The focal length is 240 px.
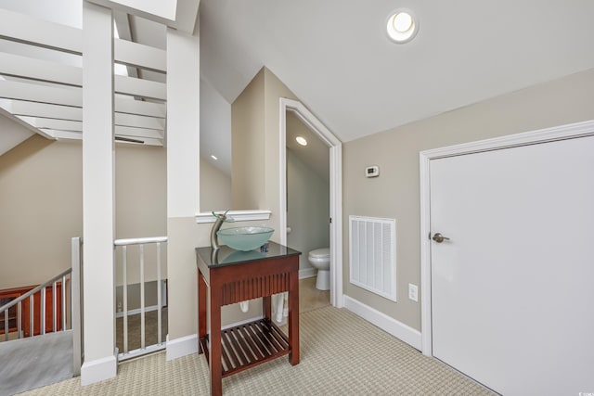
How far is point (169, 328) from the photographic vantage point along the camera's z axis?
1.75 m

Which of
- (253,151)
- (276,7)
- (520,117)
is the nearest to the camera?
(520,117)

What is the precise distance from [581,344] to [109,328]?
2.64 meters

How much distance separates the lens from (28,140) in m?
3.55

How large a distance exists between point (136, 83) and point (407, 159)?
2.62 meters

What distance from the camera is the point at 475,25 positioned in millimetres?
1210

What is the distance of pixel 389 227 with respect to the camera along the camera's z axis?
204 cm

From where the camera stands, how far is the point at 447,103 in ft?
5.18

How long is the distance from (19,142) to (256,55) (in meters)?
3.90

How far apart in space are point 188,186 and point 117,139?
3.05 meters

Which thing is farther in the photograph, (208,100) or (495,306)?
(208,100)

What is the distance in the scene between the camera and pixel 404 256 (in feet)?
6.34

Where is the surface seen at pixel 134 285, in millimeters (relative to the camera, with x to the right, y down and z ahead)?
(-3151, 1688, 4598)

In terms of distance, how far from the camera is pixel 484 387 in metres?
1.44

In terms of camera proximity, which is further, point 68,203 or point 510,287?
point 68,203

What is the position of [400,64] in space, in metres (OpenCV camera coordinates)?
(0.68, -0.87, 1.55)

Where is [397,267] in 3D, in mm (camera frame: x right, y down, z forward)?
(840, 580, 1981)

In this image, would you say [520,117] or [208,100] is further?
[208,100]

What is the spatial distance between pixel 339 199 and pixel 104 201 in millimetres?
1992

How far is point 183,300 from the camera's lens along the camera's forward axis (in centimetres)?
178

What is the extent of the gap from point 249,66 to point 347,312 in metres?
2.65

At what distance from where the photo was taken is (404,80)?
64.2 inches

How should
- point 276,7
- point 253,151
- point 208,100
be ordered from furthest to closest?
point 208,100
point 253,151
point 276,7
